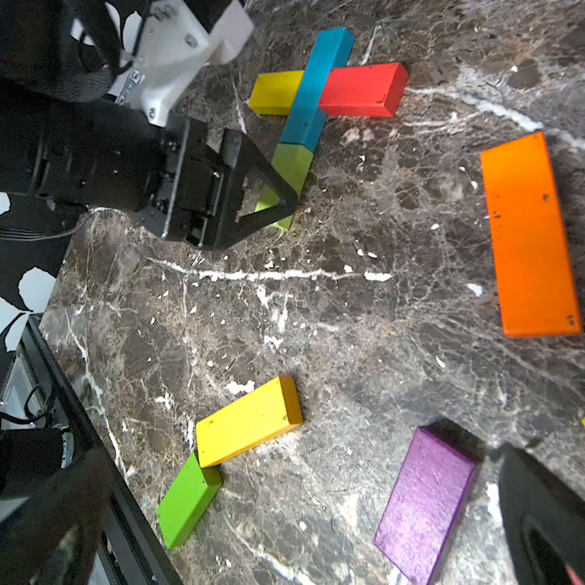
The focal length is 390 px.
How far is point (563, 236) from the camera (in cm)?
16.9
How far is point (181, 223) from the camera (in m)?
0.217
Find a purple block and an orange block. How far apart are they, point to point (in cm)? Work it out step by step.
Purple block: pixel (426, 500), depth ≈ 17.8 cm
Orange block: pixel (529, 236), depth ≈ 17.7 cm
Gap across the image ≈ 12.3 cm
Depth gap = 17.8 - 17.7 = 0.1 cm
Straight-line distance = √(gap across the image² + depth gap²) = √(12.3² + 0.1²) = 12.3 cm
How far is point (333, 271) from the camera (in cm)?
26.3
